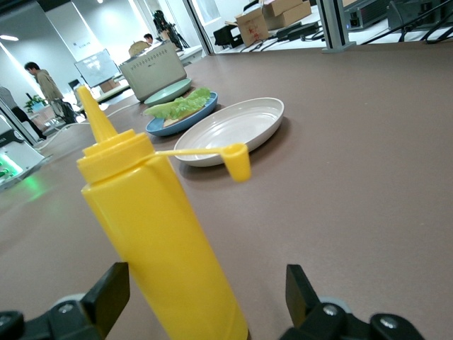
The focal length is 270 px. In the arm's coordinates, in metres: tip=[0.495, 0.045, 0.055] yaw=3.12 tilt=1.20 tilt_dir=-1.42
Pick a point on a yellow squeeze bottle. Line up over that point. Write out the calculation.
Yellow squeeze bottle: pixel (134, 194)
Where the gripper would land: (210, 270)
Gap right in the picture ≈ -0.004 m
Gap up in the picture ≈ -0.008 m (measured in the arm's xy plane; from this camera angle, the point appears above the landing spot)
Picture right, in the arm's axes = (cos(yaw), sin(yaw)) = (cos(3.12), sin(3.12)) = (-1.000, 0.022)
Picture up, in the arm's axes = (-sin(yaw), cos(yaw)) = (-0.022, -1.000)
Move = gap right × picture right + gap up × picture up = -0.004 × (-1.000, 0.022) + (-0.008) × (-0.022, -1.000) = (0.004, 0.008) m
Target = tip + move = (0.495, 0.045) + (0.004, 0.008) = (0.499, 0.053) m
Distance to move = √(0.004² + 0.008²) = 0.009 m
Already lined up (within 0.02 m)? 0.009 < 0.02, so yes
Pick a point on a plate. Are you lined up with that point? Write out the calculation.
Plate: pixel (248, 122)
Where the gripper would land: (210, 270)
Gap right in the picture ≈ 0.032 m
Gap up in the picture ≈ 0.358 m
Picture right, in the arm's axes = (cos(yaw), sin(yaw)) = (cos(3.12), sin(3.12)) = (-1.000, 0.022)
Picture up, in the arm's axes = (-sin(yaw), cos(yaw)) = (-0.022, -1.000)
Move = gap right × picture right + gap up × picture up = 0.032 × (-1.000, 0.022) + 0.358 × (-0.022, -1.000) = (-0.040, -0.357) m
Target = tip + move = (0.495, 0.045) + (-0.040, -0.357) = (0.455, -0.312) m
Distance to move = √((-0.040)² + (-0.357)²) = 0.359 m
Lined up (within 0.02 m)? 0.359 ≥ 0.02, so no
